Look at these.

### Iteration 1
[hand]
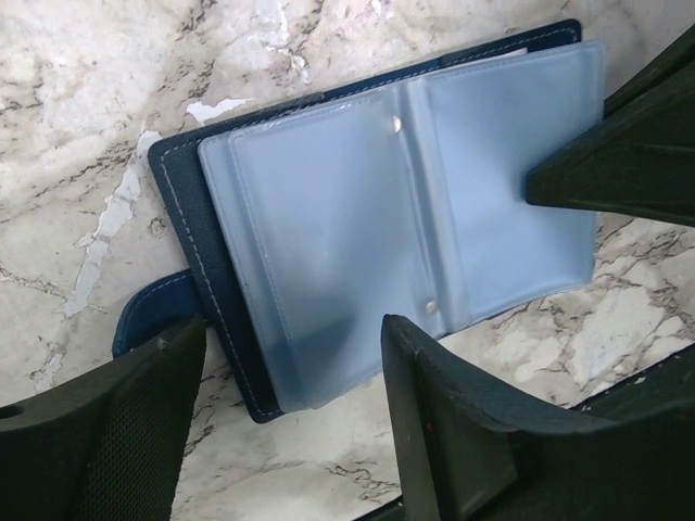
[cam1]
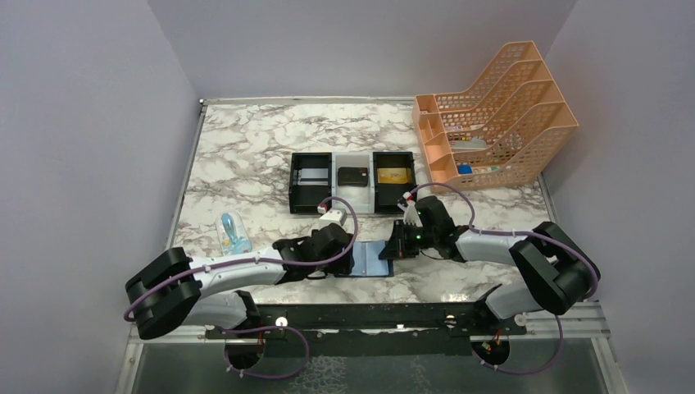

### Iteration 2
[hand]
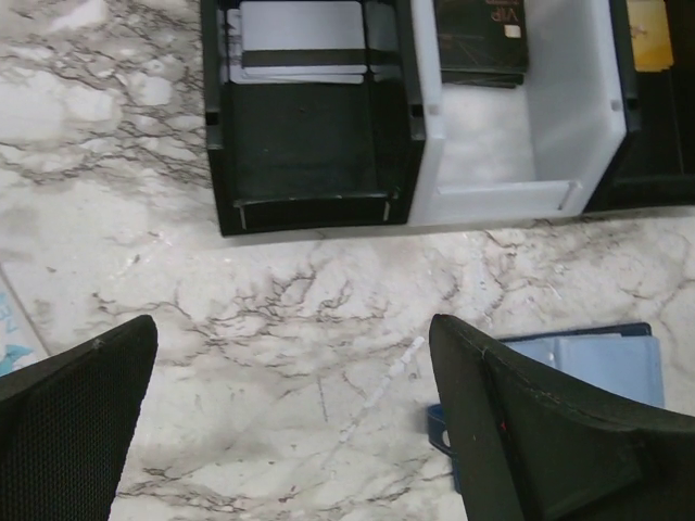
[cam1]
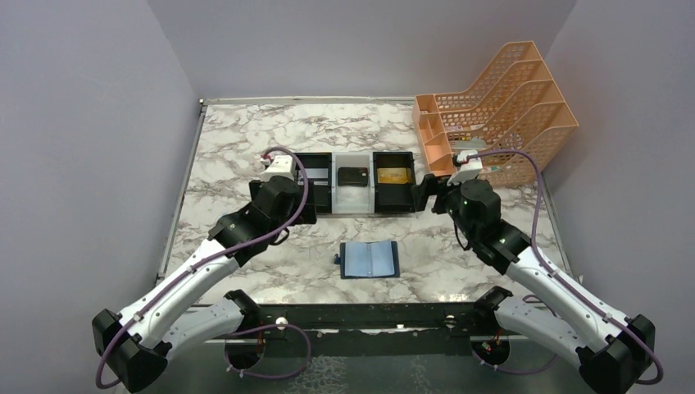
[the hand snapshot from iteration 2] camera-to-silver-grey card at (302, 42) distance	330 mm
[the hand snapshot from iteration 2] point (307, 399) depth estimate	317 mm
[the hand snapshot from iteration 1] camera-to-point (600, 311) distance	227 mm
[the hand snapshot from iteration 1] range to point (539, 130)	174 mm
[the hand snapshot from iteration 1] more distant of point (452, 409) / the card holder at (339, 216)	the card holder at (339, 216)
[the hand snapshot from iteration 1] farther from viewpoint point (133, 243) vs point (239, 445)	point (239, 445)
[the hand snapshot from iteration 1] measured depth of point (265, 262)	151 mm
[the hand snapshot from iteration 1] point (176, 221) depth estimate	144 mm
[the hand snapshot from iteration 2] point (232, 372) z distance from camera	310 mm
